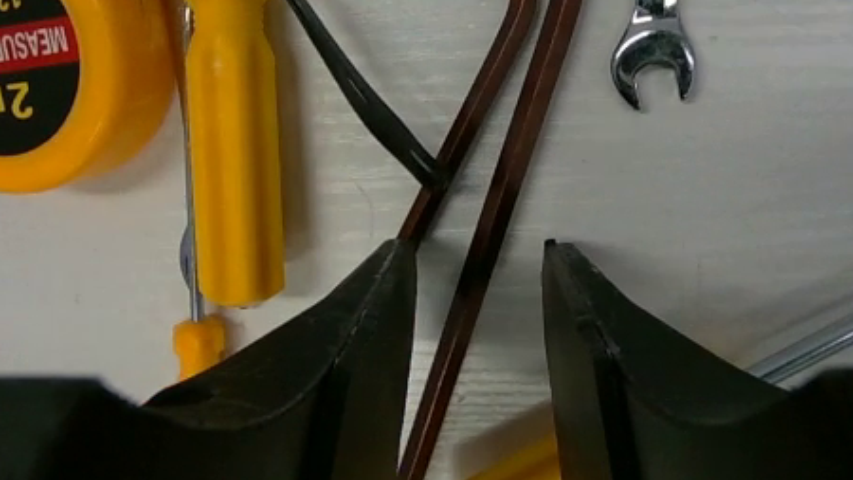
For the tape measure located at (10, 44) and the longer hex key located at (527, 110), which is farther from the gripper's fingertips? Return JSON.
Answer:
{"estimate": "tape measure"}
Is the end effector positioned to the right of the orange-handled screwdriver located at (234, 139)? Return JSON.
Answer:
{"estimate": true}
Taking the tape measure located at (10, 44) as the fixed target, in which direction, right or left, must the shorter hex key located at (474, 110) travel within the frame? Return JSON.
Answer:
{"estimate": "left"}
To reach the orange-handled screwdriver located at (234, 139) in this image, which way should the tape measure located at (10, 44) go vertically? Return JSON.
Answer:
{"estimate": "down"}
